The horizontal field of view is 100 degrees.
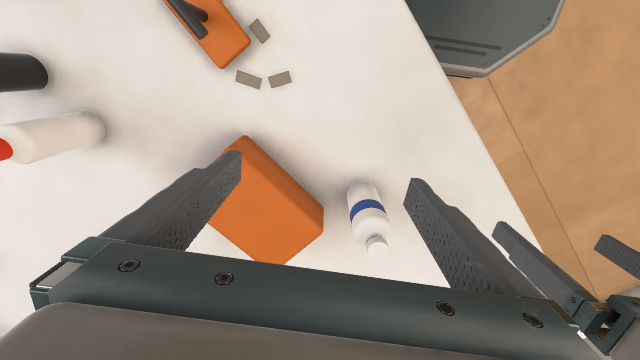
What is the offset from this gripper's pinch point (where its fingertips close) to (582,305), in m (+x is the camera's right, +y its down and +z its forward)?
(0.213, 0.105, 0.014)

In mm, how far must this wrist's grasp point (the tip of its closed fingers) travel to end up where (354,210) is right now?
215

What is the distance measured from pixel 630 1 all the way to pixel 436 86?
1.264m

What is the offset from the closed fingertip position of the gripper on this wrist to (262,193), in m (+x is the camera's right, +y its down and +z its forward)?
(-0.091, 0.021, 0.198)

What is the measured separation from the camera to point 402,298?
72 millimetres

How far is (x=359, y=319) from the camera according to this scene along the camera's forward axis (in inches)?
2.51

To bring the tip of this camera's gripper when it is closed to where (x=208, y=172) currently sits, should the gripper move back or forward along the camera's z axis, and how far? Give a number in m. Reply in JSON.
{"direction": "back", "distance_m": 0.054}

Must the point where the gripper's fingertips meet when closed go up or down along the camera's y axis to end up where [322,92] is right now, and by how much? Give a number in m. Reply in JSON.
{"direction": "up", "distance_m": 0.141}

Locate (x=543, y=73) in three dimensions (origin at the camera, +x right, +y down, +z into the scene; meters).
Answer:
(0.927, -0.442, 1.116)

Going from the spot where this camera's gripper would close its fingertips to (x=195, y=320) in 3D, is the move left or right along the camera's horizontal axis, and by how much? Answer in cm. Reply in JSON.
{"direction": "left", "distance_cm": 3.0}

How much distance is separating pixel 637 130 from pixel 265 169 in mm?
1699

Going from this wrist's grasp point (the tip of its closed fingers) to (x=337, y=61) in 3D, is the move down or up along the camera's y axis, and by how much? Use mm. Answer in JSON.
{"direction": "up", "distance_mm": 183}

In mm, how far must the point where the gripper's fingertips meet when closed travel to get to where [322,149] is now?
268

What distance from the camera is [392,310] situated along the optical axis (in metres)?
0.068

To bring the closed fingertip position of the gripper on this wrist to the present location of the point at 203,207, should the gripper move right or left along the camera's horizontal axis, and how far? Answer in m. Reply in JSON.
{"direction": "left", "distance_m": 0.065}

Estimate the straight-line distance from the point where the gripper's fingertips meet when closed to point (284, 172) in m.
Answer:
0.270

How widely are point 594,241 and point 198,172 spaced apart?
1.999 metres

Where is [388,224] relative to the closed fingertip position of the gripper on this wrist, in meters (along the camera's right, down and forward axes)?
(0.091, 0.063, 0.165)

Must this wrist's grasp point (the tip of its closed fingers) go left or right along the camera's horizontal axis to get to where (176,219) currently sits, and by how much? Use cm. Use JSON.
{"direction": "left", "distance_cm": 6.5}

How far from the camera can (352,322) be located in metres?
0.063
